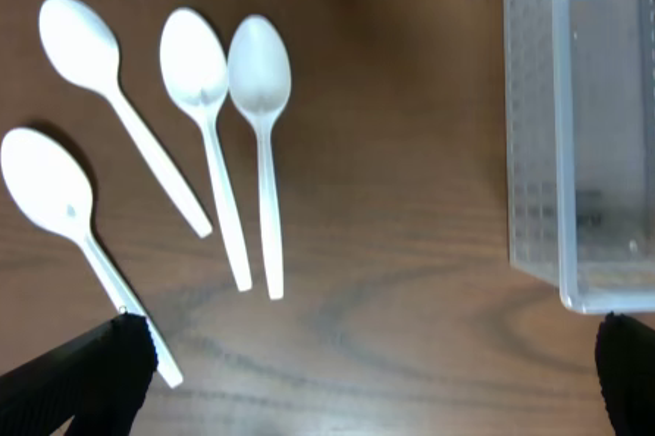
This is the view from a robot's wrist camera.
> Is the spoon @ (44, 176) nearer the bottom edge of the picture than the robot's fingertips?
No.
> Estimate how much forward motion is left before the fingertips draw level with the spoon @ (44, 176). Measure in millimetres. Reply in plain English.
170 mm.
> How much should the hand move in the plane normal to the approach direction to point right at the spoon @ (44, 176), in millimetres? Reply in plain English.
It's 187 mm to the left and 49 mm down.
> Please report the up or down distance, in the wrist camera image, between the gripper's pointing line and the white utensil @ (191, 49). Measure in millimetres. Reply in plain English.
Looks like 12 mm up.
